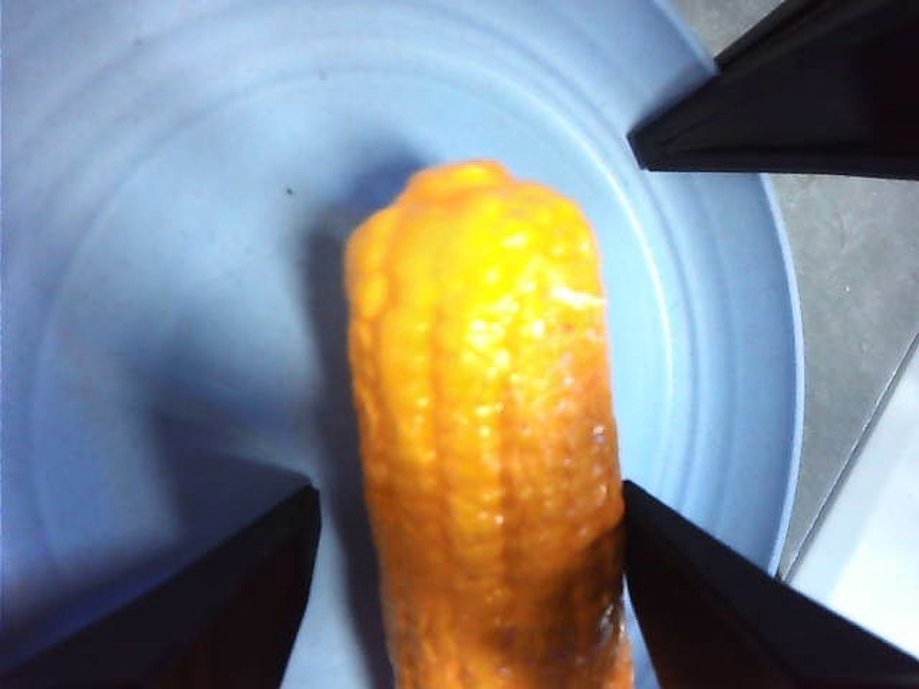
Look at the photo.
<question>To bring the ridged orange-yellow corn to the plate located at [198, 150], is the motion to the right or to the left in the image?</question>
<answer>Left.</answer>
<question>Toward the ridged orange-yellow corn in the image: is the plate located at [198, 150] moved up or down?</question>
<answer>Down.</answer>
